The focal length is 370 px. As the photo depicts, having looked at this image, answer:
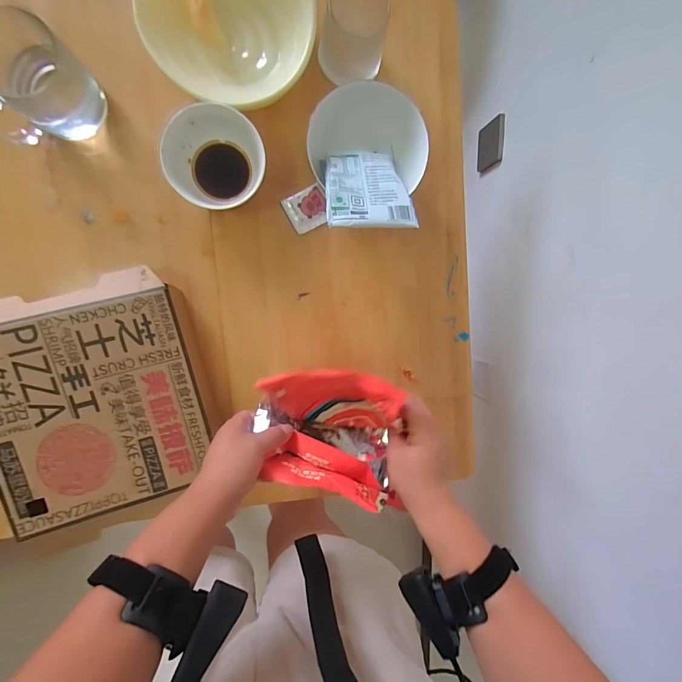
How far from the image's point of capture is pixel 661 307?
415 millimetres

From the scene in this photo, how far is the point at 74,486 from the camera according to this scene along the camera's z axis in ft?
1.42

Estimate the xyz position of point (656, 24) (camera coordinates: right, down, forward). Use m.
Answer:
(0.348, -0.350, 0.413)

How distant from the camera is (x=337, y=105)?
1.363 feet

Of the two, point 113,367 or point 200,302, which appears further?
point 200,302

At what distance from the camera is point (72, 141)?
17.61 inches

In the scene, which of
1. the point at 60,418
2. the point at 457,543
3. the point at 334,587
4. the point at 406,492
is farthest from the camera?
the point at 334,587

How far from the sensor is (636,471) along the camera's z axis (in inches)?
18.32

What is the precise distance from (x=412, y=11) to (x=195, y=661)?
0.70 meters

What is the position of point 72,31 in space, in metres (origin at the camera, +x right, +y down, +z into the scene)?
(-0.312, -0.360, 0.434)

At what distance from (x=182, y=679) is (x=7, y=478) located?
312mm

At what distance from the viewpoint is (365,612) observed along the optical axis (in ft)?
1.47

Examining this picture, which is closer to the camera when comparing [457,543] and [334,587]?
[457,543]

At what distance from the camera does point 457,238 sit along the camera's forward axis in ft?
1.68

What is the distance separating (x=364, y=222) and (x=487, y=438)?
56.5 cm

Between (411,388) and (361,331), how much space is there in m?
0.11

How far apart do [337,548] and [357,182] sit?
1.599 feet

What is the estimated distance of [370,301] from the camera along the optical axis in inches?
20.15

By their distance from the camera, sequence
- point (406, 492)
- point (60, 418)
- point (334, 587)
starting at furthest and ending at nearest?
point (334, 587), point (60, 418), point (406, 492)

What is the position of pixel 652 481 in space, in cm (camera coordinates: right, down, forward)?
(37.2, 16.8, 44.8)

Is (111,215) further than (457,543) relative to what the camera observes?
Yes

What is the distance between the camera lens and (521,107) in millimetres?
653

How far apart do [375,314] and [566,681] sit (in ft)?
1.28
